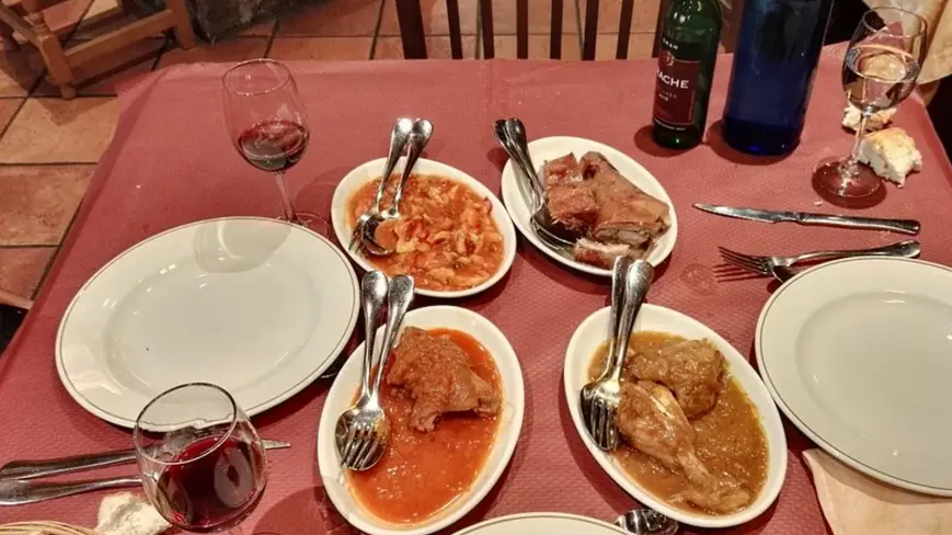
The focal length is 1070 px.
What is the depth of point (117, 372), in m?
0.846
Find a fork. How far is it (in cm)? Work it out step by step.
Pixel: (807, 257)
Opposite edges: (726, 261), (919, 248)
Span in pixels = √((919 − 726)² + (261 − 248)²) = 193 px
Real span ≈ 17.4 cm
Depth = focal length × real span ÷ span in pixels = 1070 × 17.4 ÷ 193 = 96.5 cm
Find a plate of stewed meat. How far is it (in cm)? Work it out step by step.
Pixel: (429, 424)
Opposite edges: (368, 532), (489, 321)
Span in pixels = √((489 − 368)² + (532 − 321)²) = 243 px
Real span ≈ 18.4 cm
Depth = focal length × real span ÷ span in pixels = 1070 × 18.4 ÷ 243 = 81.0 cm
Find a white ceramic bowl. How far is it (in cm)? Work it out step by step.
Pixel: (496, 450)
Opposite edges: (343, 515), (505, 338)
Span in pixels = √((505 − 343)² + (515 − 338)²) = 240 px
Real span ≈ 18.1 cm
Depth = focal length × real span ÷ span in pixels = 1070 × 18.1 ÷ 240 = 80.7 cm
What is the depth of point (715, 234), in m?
1.001
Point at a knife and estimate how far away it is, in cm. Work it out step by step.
Pixel: (813, 218)
Opposite edges: (695, 205), (918, 227)
Span in pixels = √((918 − 695)² + (227 − 205)²) = 224 px
Real span ≈ 21.1 cm
Depth = focal length × real span ÷ span in pixels = 1070 × 21.1 ÷ 224 = 100.8 cm
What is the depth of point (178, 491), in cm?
69.2
